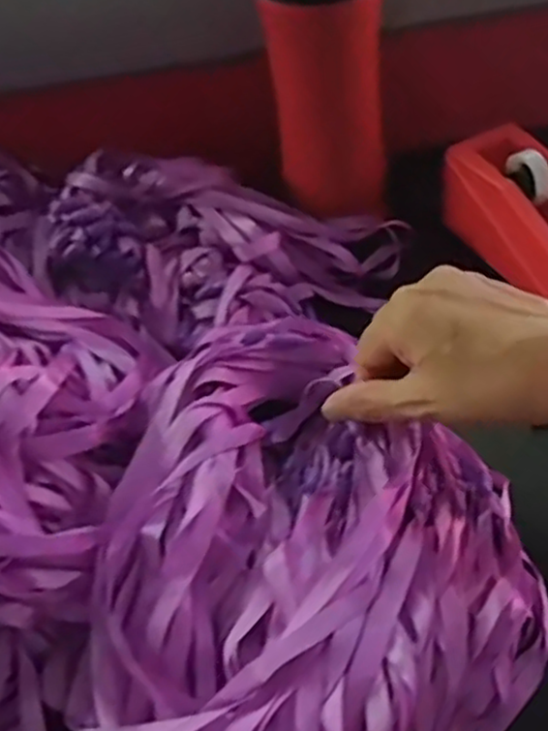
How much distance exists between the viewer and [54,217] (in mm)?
521

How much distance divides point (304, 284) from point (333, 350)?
10.6 cm

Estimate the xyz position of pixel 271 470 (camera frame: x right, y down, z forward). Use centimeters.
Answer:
(-0.1, 5.7, 39.6)

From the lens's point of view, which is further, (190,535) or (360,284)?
(360,284)

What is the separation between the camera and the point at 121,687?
0.325 metres

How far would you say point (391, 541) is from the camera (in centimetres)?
33.7

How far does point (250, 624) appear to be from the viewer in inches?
12.63

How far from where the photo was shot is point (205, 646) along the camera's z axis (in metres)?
0.331

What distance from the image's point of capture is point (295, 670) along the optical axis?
0.293 m

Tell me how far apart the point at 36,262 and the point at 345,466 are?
26.6 cm

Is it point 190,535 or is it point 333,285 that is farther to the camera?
point 333,285

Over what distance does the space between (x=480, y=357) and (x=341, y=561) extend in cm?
10.8

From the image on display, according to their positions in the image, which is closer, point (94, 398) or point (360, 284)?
point (94, 398)

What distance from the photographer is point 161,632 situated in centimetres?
32.6

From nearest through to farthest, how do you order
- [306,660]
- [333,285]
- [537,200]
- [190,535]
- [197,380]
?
[306,660], [190,535], [197,380], [537,200], [333,285]

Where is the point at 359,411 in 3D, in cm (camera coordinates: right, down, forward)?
(4.2, 2.3, 35.5)

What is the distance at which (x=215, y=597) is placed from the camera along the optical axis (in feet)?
1.137

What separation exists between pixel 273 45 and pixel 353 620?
0.365 metres

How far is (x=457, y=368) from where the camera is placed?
310 millimetres

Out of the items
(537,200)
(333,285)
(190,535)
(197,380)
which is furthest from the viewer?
(333,285)

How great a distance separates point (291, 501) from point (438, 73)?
60.0 centimetres

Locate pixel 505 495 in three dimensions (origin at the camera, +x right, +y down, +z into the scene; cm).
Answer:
(12.8, 7.2, 39.5)

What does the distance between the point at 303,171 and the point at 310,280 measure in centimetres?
7.8
